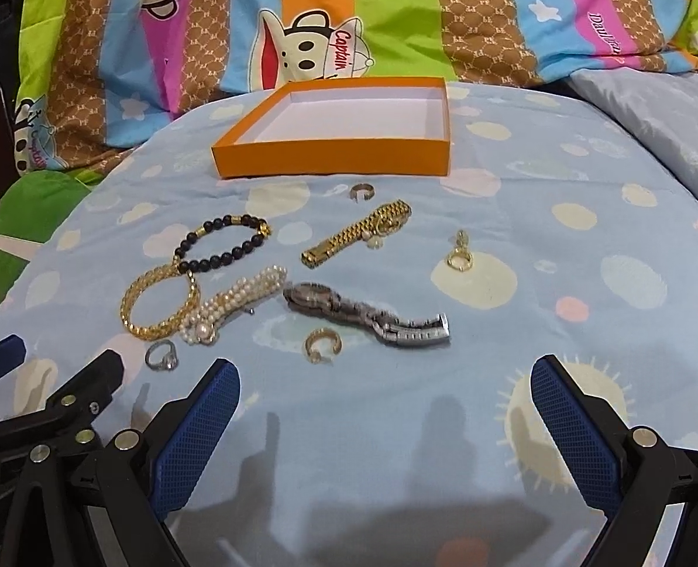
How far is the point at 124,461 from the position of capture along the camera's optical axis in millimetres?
62

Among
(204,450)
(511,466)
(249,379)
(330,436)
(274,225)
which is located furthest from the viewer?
(274,225)

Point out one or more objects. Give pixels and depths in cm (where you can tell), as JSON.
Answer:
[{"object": "open orange box", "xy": [330, 155], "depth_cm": 28.2}, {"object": "small gold pendant", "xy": [460, 253], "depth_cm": 21.0}, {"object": "gold hoop", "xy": [323, 343]}, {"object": "gold chain bracelet", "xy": [158, 308]}, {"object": "silver ring", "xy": [161, 354]}, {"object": "black bead bracelet", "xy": [223, 243]}]

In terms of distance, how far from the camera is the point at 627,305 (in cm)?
16.3

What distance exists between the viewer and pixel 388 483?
128 millimetres

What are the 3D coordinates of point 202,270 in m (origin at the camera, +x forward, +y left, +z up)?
(0.228, 0.098, 0.008)

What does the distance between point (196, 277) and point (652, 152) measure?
1.553 feet

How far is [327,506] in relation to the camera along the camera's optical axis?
124 millimetres

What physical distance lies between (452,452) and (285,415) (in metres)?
0.074

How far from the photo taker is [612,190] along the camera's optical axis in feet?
0.794

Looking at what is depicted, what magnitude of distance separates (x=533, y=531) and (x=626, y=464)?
0.073 metres

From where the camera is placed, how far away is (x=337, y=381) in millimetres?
164

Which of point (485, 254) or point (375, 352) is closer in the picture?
point (375, 352)

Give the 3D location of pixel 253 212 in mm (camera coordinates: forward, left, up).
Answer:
(270, 74, 53)

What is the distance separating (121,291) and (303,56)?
1.583 ft

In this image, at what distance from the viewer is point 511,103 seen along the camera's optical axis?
1.294 feet

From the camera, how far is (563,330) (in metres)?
0.161

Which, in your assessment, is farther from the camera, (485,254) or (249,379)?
(485,254)
